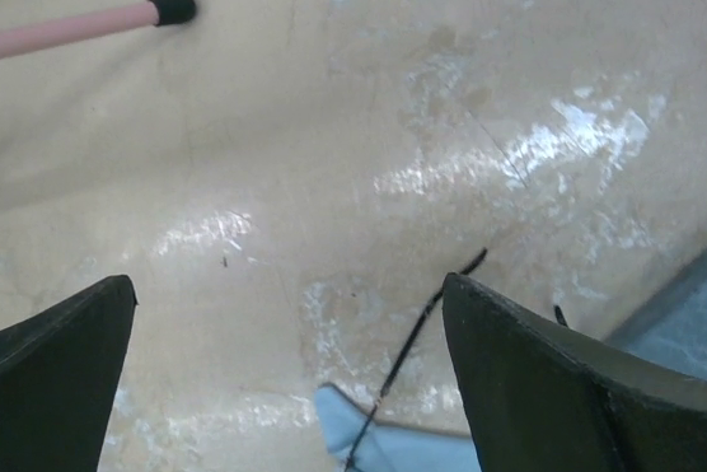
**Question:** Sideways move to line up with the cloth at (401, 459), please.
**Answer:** right by 2.5 inches

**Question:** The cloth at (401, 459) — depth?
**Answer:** 11.9 inches

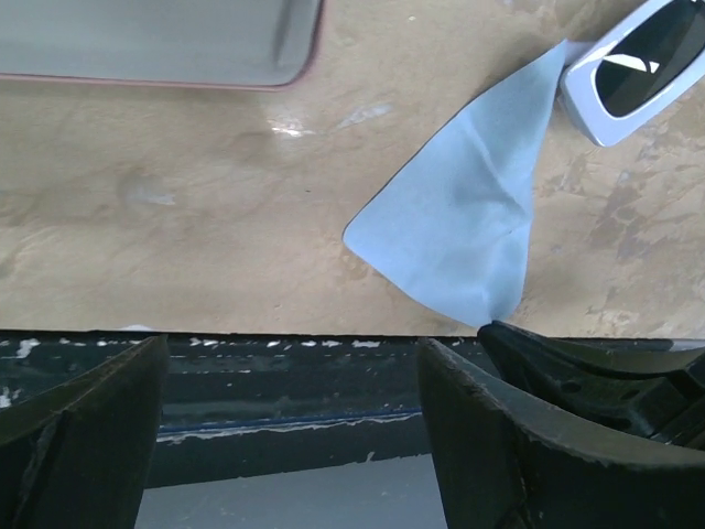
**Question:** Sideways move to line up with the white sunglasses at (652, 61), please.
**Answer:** right by 5.8 inches

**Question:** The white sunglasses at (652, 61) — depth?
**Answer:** 7.7 inches

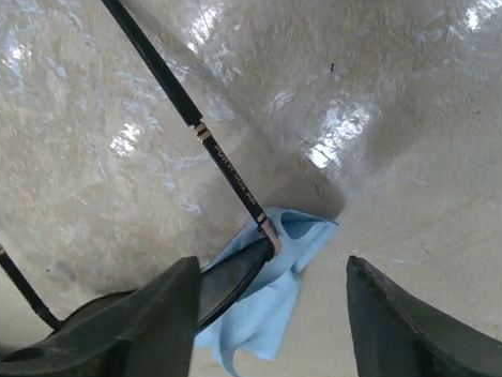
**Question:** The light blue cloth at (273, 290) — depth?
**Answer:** 7.8 inches

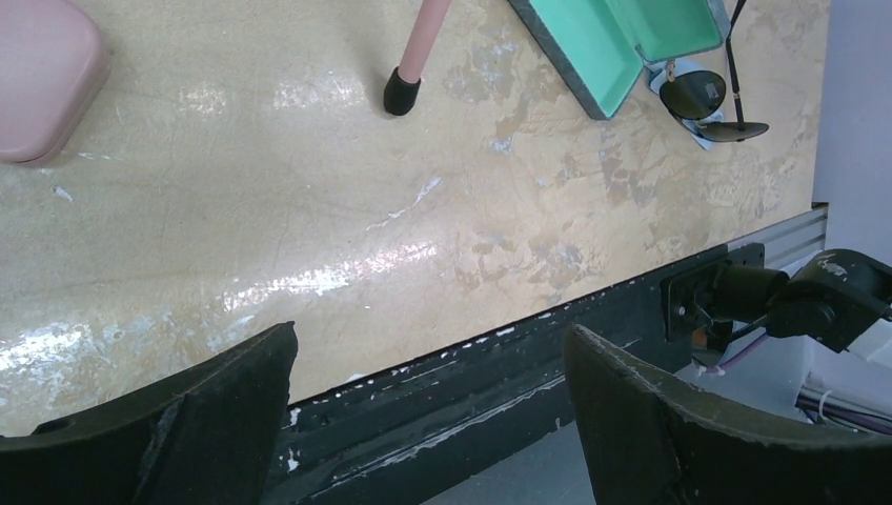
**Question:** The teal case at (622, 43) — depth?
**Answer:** 14.8 inches

